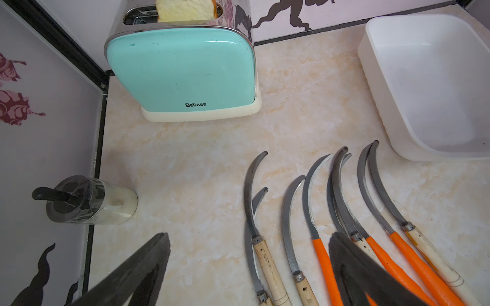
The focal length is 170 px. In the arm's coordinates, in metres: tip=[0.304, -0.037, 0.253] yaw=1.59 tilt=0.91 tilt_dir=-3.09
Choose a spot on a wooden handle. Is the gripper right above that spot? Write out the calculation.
Wooden handle: pixel (273, 277)
Going straight down, the gripper lands at: (253, 235)
Offset right in the picture ≈ 0.031 m
Offset up in the picture ≈ -0.055 m
Picture right, in the arm's axes = (cos(yaw), sin(yaw)) = (cos(1.59), sin(1.59)) = (-0.019, 1.000)
Picture up, in the arm's axes = (-sin(yaw), cos(yaw)) = (-1.000, -0.019)
Move = offset right × picture right + offset up × picture up = 0.031 × (-0.019, 1.000) + (-0.055) × (-1.000, -0.019) = (0.054, 0.032) m
Goal = tip + move = (0.304, -0.037) + (0.054, 0.032) = (0.358, -0.005) m
Distance to move = √(0.054² + 0.032²) = 0.063 m
Lined up (within 0.02 m)? 0.063 ≥ 0.02, so no
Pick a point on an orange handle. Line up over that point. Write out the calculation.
Orange handle: pixel (426, 274)
Going straight down, the gripper lands at: (253, 235)
Offset right in the picture ≈ 0.279 m
Offset up in the picture ≈ -0.053 m
Picture right, in the arm's axes = (cos(yaw), sin(yaw)) = (cos(1.59), sin(1.59)) = (-0.019, 1.000)
Picture up, in the arm's axes = (-sin(yaw), cos(yaw)) = (-1.000, -0.019)
Move = offset right × picture right + offset up × picture up = 0.279 × (-0.019, 1.000) + (-0.053) × (-1.000, -0.019) = (0.048, 0.280) m
Goal = tip + move = (0.304, -0.037) + (0.048, 0.280) = (0.352, 0.243) m
Distance to move = √(0.048² + 0.280²) = 0.284 m
Lined up to begin with (within 0.02 m)? 0.284 ≥ 0.02, so no
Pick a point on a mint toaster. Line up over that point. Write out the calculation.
Mint toaster: pixel (184, 66)
Going straight down, the gripper lands at: (253, 235)
Offset right in the picture ≈ -0.104 m
Offset up in the picture ≈ 0.232 m
Picture right, in the arm's axes = (cos(yaw), sin(yaw)) = (cos(1.59), sin(1.59)) = (-0.019, 1.000)
Picture up, in the arm's axes = (-sin(yaw), cos(yaw)) = (-1.000, -0.019)
Move = offset right × picture right + offset up × picture up = -0.104 × (-0.019, 1.000) + 0.232 × (-1.000, -0.019) = (-0.230, -0.108) m
Goal = tip + move = (0.304, -0.037) + (-0.230, -0.108) = (0.074, -0.145) m
Distance to move = √((-0.230)² + (-0.108)²) = 0.254 m
Lined up to begin with (within 0.02 m)? 0.254 ≥ 0.02, so no
